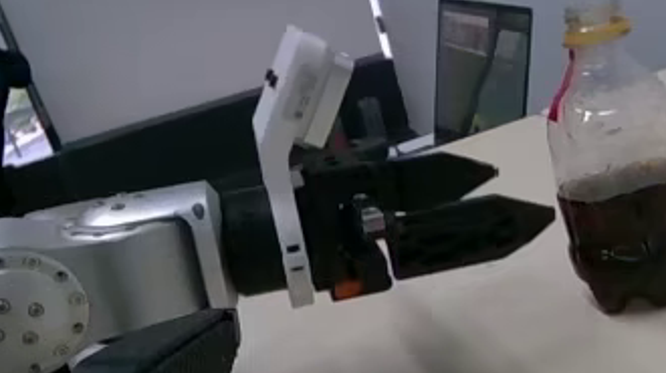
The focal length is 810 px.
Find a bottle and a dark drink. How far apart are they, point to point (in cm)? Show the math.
Bottle: pixel (614, 121), depth ≈ 36.8 cm
Dark drink: pixel (626, 216), depth ≈ 37.9 cm
Difference across the image ≈ 4.4 cm
Depth difference = 37.9 - 36.8 = 1.1 cm
Total distance = √(difference across the image² + depth difference²) = √(4.4² + 1.1²) = 4.5 cm
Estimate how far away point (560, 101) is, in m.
0.378
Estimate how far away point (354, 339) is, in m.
0.447
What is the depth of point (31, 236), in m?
0.323
